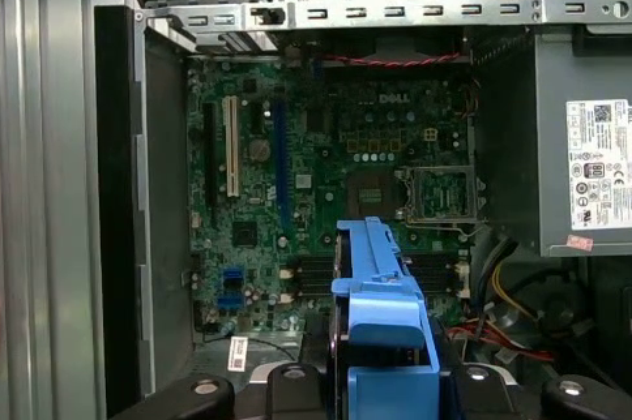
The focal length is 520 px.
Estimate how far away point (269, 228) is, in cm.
45.0
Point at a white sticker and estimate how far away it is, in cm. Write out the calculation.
Location: (602, 138)
Endpoints: (601, 101), (606, 229)
Span in the image = √((606 - 601)² + (229 - 101)²) = 128 px
Physical span ≈ 7.7 cm
Depth = focal length · physical span / span in the image = 520 · 7.7 / 128 = 31.3 cm
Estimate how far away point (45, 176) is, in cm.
46.9
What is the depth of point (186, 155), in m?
0.45
